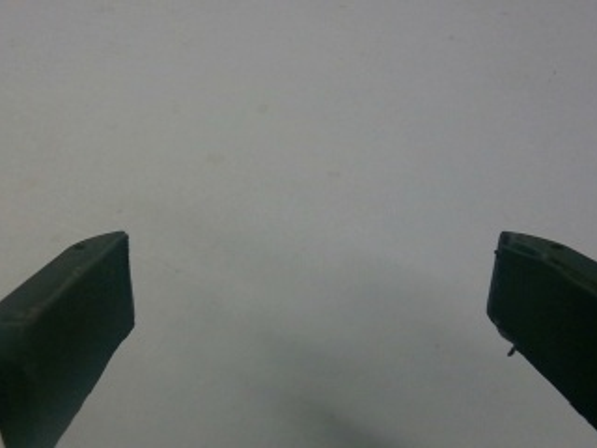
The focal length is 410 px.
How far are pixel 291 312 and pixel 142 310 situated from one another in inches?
2.26

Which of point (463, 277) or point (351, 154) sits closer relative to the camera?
point (463, 277)

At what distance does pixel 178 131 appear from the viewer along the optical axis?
0.21 metres

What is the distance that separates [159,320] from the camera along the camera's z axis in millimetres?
150

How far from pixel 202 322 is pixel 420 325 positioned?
8.2 cm

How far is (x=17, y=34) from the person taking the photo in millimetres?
254

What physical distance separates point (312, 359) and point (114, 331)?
0.262 feet

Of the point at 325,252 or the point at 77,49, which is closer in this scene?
the point at 325,252

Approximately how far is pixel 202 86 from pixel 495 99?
162 mm

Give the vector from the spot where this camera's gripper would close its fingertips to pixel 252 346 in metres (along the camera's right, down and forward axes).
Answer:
(-0.018, 0.036, 0.034)

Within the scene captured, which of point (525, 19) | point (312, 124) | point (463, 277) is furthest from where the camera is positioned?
point (525, 19)

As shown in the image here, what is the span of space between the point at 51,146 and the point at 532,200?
23.3 cm

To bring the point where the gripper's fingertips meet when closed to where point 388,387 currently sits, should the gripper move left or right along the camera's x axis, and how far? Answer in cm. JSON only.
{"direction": "right", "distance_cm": 3.0}

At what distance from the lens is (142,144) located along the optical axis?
200 mm

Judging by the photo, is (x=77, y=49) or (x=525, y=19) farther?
(x=525, y=19)

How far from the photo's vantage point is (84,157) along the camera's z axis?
19.4cm

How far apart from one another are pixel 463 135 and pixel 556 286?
149 millimetres

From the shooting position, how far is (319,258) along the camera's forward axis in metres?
0.17

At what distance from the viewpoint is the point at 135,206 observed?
0.18 m

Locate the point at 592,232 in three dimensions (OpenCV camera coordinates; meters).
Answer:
(0.125, 0.004, 0.180)

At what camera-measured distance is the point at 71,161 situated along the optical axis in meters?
0.19

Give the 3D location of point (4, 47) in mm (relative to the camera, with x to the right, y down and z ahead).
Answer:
(-189, -113, 246)

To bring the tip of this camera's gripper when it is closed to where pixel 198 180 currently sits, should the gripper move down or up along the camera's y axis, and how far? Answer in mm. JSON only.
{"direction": "up", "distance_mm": 29}

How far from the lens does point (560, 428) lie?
137 mm

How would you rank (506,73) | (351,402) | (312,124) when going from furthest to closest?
(506,73) > (312,124) > (351,402)

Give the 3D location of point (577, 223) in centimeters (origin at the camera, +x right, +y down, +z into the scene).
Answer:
(12.0, 0.0, 18.3)

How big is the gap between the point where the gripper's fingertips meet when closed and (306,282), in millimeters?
51
